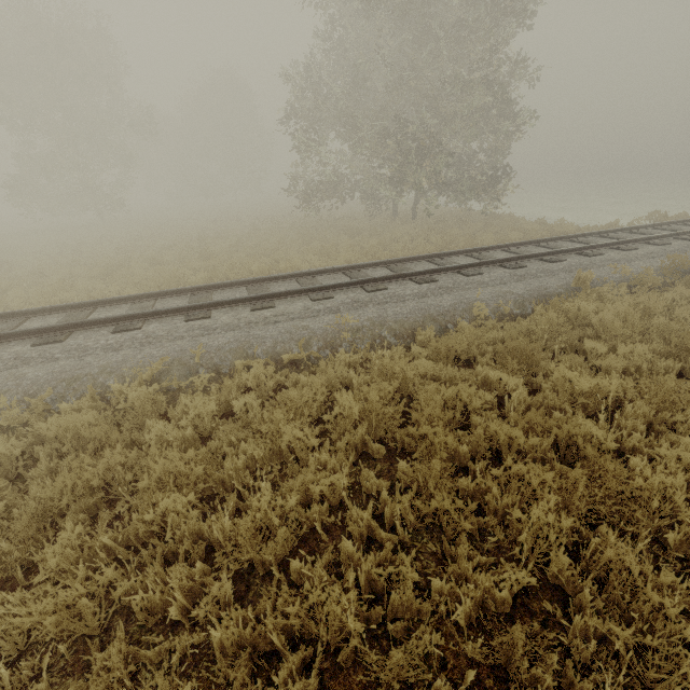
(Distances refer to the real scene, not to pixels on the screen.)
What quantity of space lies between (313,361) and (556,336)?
183 inches

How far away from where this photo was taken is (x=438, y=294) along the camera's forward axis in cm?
838

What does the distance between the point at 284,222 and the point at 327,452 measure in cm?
2133

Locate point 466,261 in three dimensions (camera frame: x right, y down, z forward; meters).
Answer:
(3.71, -2.55, 10.55)

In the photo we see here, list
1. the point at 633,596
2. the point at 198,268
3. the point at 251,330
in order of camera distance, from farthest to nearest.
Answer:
the point at 198,268 → the point at 251,330 → the point at 633,596

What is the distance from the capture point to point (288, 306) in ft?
25.7

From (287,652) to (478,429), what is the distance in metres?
2.94

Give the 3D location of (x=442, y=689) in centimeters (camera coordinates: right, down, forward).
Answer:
(66, 233, 233)

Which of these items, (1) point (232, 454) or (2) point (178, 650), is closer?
(2) point (178, 650)

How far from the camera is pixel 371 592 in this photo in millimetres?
3072

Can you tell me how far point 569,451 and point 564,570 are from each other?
63.3 inches

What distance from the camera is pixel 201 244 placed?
18219 millimetres

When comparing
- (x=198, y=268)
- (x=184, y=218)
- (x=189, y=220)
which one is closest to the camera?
(x=198, y=268)

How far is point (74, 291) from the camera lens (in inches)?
440

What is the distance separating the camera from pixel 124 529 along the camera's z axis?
3537 mm

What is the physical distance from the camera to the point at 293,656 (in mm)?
2492

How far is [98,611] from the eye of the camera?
2.83 m

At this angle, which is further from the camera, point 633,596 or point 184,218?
point 184,218

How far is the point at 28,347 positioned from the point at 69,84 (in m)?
32.9

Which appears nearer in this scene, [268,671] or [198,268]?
[268,671]

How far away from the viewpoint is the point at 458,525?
3.16 m

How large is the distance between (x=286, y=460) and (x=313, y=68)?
18565 mm
